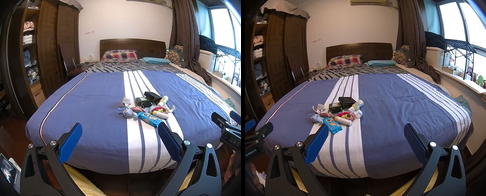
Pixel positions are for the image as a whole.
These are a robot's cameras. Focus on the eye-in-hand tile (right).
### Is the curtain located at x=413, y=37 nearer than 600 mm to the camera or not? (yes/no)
No

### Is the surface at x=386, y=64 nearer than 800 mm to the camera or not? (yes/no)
No

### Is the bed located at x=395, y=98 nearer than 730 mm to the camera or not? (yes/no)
Yes

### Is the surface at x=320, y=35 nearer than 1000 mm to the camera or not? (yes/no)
No

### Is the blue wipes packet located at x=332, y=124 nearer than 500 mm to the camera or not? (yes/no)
Yes

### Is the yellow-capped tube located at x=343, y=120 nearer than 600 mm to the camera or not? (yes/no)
Yes

